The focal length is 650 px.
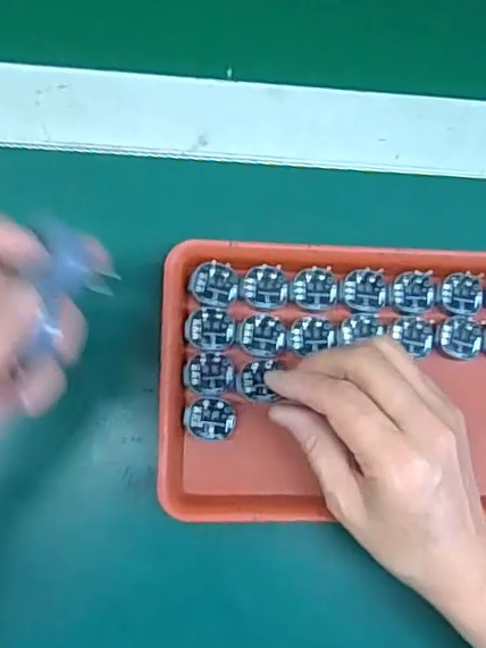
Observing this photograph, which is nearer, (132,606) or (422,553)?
(422,553)

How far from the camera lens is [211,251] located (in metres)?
0.379

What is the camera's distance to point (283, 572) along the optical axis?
1.346 ft

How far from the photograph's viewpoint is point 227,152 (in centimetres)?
40.9

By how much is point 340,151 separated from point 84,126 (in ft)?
0.512

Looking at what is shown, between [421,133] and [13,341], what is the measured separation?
0.945ft

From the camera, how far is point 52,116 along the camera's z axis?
1.316ft

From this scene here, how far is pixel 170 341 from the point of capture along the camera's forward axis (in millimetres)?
372

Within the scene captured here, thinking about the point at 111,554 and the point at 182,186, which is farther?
the point at 182,186

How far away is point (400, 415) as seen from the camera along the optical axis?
29.6cm

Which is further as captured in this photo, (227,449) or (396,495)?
(227,449)

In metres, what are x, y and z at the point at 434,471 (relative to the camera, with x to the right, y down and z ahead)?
(0.085, 0.066, 0.283)

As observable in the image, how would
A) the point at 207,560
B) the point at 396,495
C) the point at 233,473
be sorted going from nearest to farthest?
the point at 396,495
the point at 233,473
the point at 207,560

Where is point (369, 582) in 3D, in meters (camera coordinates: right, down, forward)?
(0.078, 0.160, 0.393)

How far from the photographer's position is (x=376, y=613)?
1.268 feet

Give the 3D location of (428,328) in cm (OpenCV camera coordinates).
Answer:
(11.1, 0.3, 38.6)

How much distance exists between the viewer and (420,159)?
41.0cm

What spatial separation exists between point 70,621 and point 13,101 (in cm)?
31.3

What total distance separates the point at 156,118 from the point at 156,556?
0.895 ft

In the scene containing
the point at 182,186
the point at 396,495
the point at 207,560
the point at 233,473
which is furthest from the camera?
the point at 182,186

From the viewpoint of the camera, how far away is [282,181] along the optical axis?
536 mm

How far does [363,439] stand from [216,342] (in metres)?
0.122

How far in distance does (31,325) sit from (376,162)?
24.8 cm
